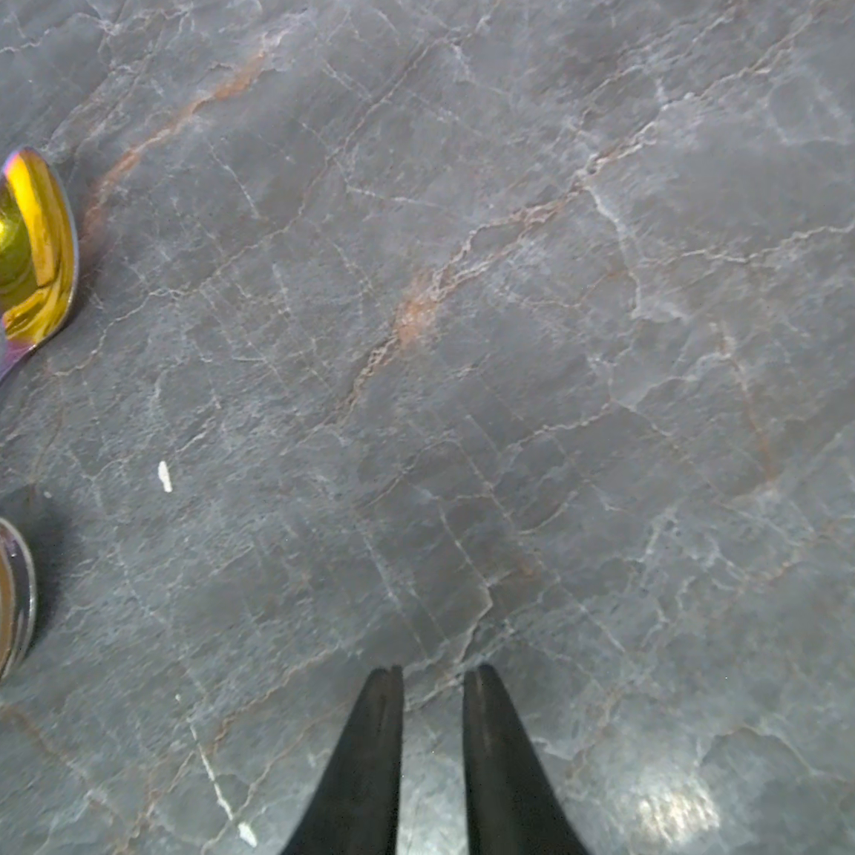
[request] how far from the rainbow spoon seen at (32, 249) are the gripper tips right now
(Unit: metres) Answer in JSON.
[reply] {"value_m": 0.160}
